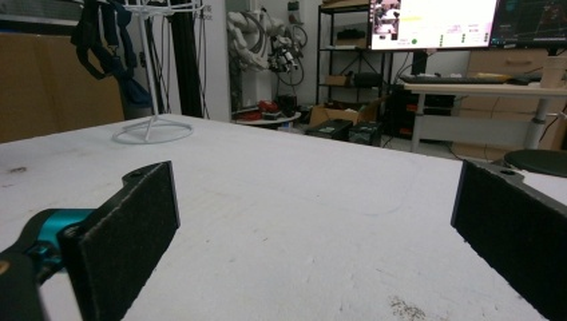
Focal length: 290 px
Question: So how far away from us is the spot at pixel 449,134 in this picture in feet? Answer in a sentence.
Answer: The distance from the camera to the spot at pixel 449,134 is 5 feet.

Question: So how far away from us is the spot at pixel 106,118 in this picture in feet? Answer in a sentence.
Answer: The distance from the camera to the spot at pixel 106,118 is 6 feet.

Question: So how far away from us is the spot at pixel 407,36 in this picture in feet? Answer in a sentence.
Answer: The distance from the camera to the spot at pixel 407,36 is 5 feet.

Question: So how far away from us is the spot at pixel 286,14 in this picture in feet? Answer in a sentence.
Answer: The distance from the camera to the spot at pixel 286,14 is 11 feet.

